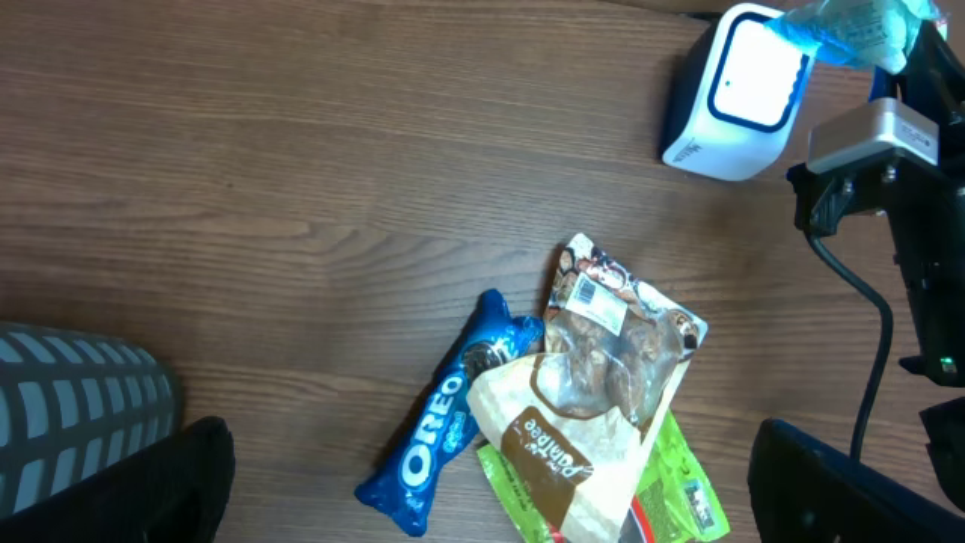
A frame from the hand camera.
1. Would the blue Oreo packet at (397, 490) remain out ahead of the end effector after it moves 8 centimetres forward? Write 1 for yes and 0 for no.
1
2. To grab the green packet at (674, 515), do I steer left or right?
Right
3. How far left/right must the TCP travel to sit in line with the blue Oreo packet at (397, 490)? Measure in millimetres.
Left by 64 millimetres
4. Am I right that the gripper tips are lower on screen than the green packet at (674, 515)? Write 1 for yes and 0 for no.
0
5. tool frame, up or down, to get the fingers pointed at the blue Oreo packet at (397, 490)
Down
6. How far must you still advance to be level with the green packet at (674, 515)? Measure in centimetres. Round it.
About 20 centimetres
